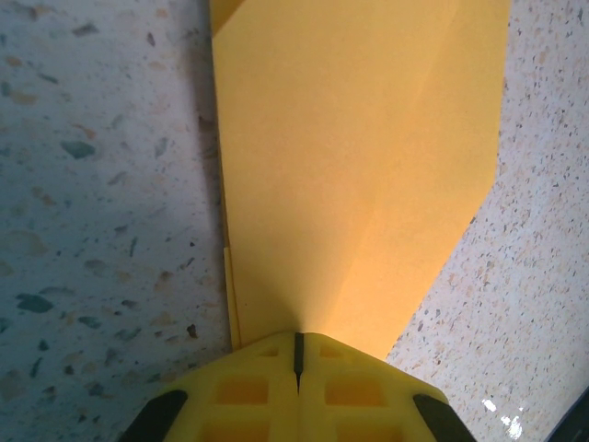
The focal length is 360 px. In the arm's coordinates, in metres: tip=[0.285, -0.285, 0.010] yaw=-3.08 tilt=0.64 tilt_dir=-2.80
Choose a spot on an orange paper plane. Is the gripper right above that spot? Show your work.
Orange paper plane: at (359, 166)
Going straight down, the gripper lands at: (294, 347)
Error right in the picture ≈ 0.019 m
Error up in the picture ≈ 0.047 m
Picture right, in the arm's axes = (cos(yaw), sin(yaw)) = (cos(-3.08), sin(-3.08)) = (-0.998, -0.062)
Picture up, in the arm's axes = (-sin(yaw), cos(yaw)) = (0.062, -0.998)
Move = error right × picture right + error up × picture up = 0.019 × (-0.998, -0.062) + 0.047 × (0.062, -0.998) = (-0.016, -0.048) m
Goal = tip + move = (0.285, -0.285) + (-0.016, -0.048) = (0.269, -0.333) m
Distance to move = √((-0.016)² + (-0.048)²) = 0.051 m
Lined up (within 0.02 m)? 0.051 ≥ 0.02, so no
